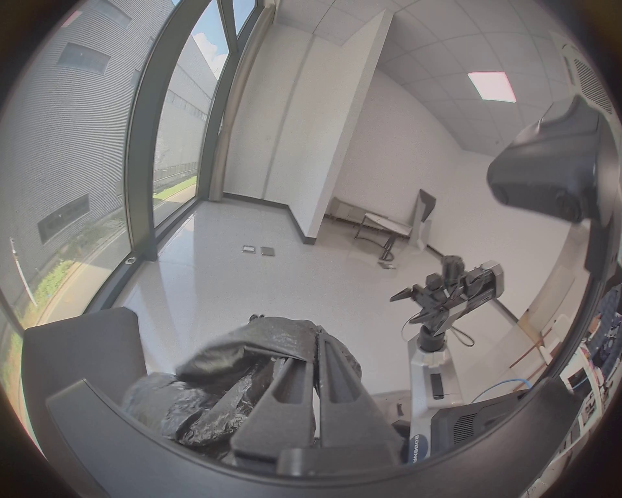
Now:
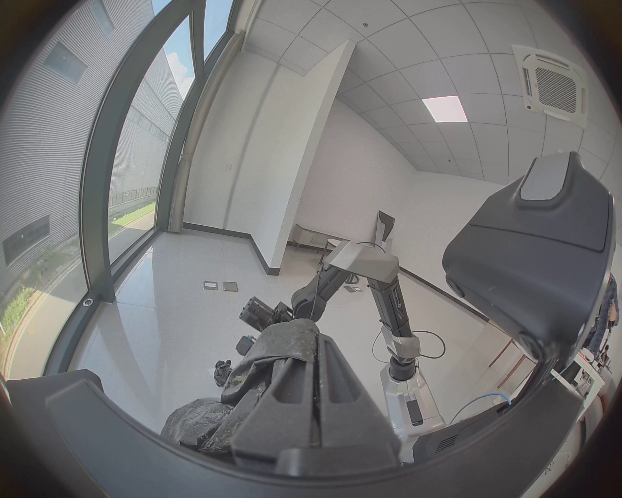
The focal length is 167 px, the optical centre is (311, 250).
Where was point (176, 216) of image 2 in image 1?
[216, 186]
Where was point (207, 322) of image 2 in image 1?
[244, 281]
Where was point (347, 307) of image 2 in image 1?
[379, 282]
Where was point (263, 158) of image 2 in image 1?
[302, 129]
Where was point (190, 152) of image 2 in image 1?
[229, 125]
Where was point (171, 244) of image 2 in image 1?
[211, 212]
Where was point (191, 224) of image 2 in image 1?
[231, 194]
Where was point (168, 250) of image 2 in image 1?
[209, 217]
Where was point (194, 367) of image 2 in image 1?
[229, 321]
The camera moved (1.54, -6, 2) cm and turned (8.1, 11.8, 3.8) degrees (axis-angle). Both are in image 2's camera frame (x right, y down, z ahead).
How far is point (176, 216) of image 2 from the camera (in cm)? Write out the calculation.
In image 1: (216, 186)
Lens distortion: too large to triangulate
Depth by eye ≈ 176.1 cm
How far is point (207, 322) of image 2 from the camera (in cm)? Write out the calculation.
In image 1: (244, 281)
Lens distortion: too large to triangulate
Depth by eye ≈ 87.2 cm
